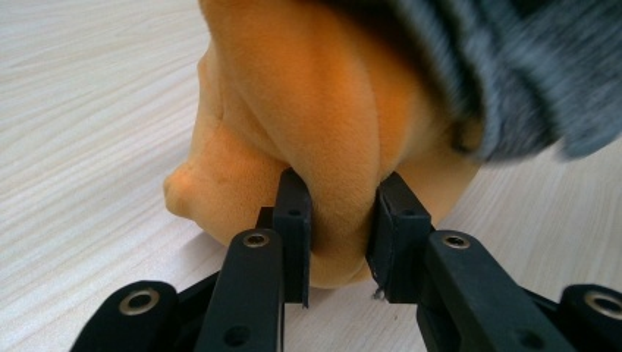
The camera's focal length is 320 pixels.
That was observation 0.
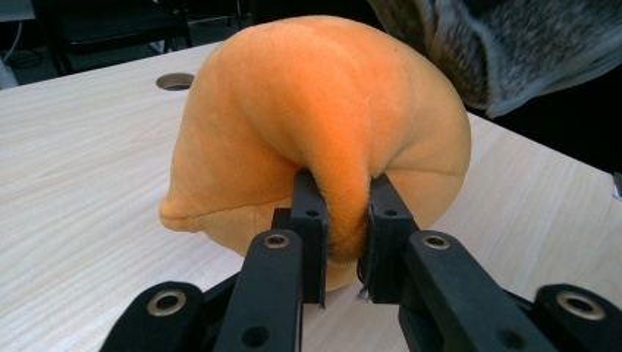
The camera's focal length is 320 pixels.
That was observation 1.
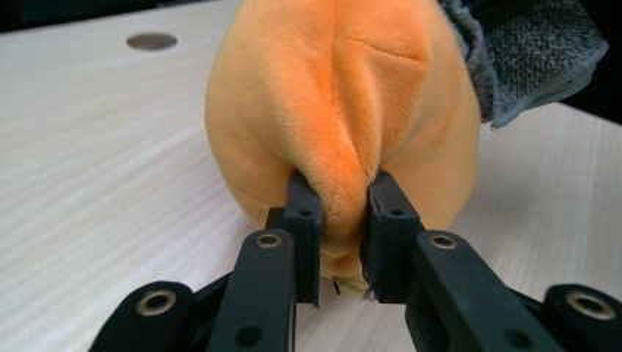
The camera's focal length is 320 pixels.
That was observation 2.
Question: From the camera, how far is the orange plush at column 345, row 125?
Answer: Roughly 84 mm

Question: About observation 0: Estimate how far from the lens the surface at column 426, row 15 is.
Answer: Roughly 79 mm

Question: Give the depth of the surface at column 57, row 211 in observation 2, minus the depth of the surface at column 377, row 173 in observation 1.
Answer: 78 mm

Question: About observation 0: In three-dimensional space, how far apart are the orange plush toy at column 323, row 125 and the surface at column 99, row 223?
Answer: Roughly 136 mm

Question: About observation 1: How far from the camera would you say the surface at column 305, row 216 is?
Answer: Roughly 74 mm

